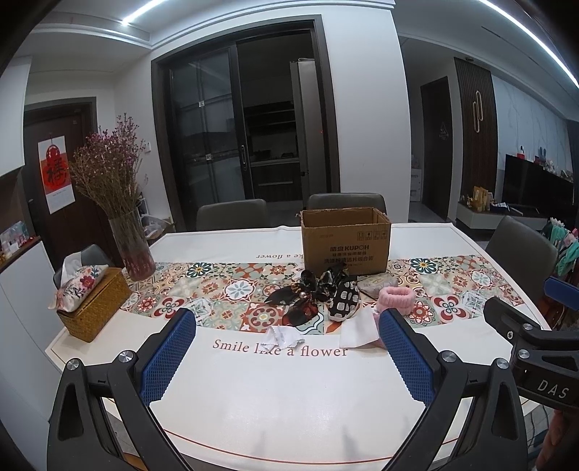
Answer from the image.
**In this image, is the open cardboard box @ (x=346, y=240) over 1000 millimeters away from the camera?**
No

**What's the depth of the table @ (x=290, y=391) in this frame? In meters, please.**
0.32 meters

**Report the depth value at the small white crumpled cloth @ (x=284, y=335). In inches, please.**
17 inches

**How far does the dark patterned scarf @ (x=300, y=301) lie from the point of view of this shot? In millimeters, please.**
501 millimeters

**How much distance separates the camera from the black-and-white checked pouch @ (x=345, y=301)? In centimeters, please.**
45 centimeters

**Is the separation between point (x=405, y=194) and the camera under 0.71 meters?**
No

